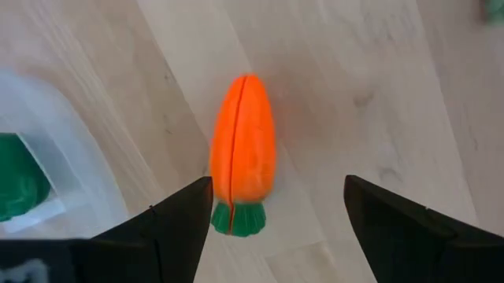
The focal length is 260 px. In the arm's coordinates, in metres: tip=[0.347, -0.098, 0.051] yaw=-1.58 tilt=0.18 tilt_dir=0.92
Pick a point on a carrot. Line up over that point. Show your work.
Carrot: pixel (242, 156)
Where the gripper would land: (282, 149)
Error right in the image ≈ -0.020 m
Error up in the image ≈ 0.007 m, ignoring height (the point only appears below the landing spot because of the viewpoint)
Image right, in the arm's axes = (cos(yaw), sin(yaw)) = (cos(-1.58), sin(-1.58)) = (-0.009, -1.000)
Image up, in the arm's axes = (-sin(yaw), cos(yaw)) = (1.000, -0.009)
Move = error right × image right + error up × image up = -0.020 × (-0.009, -1.000) + 0.007 × (1.000, -0.009) = (0.007, 0.020) m
Target = tip + move = (0.347, -0.098) + (0.007, 0.020) = (0.354, -0.078) m
Distance to move = √(0.007² + 0.020²) = 0.021 m
Lined up to begin with (within 0.02 m)? 0.021 ≥ 0.02, so no
